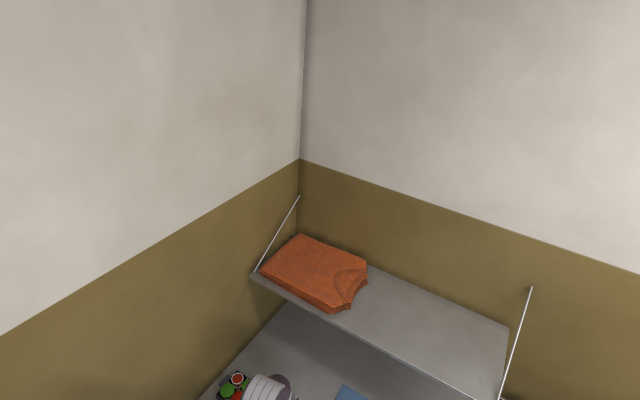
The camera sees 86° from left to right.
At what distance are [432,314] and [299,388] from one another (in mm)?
593

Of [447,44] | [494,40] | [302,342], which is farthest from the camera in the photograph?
[302,342]

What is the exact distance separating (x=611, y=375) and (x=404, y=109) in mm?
1041

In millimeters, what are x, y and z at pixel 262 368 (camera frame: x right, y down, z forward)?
(-233, 682, 1386)

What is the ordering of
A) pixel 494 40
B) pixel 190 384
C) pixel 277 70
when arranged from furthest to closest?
pixel 190 384 > pixel 277 70 > pixel 494 40

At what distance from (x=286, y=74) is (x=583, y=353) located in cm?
128.3

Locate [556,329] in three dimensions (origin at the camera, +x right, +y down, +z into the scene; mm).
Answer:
(751, 411, 1086)

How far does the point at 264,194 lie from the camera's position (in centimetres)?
120.9

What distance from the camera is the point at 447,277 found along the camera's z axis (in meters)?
1.215

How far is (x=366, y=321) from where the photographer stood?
1.146m

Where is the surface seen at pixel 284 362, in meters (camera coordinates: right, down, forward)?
(-0.147, 0.672, 1.415)

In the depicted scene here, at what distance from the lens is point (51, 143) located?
23.02 inches

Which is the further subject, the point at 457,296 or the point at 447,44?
the point at 457,296

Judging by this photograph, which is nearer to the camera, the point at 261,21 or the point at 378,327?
the point at 261,21

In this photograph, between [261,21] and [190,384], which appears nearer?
[261,21]

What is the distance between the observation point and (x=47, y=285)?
2.165 ft

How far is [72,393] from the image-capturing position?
2.602 feet

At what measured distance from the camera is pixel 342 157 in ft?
4.028

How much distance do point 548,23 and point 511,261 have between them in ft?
2.179

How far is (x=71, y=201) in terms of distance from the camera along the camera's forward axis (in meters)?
0.646

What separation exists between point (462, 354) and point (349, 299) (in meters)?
0.388

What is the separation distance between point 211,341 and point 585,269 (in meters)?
1.213

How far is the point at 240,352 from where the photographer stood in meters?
1.461
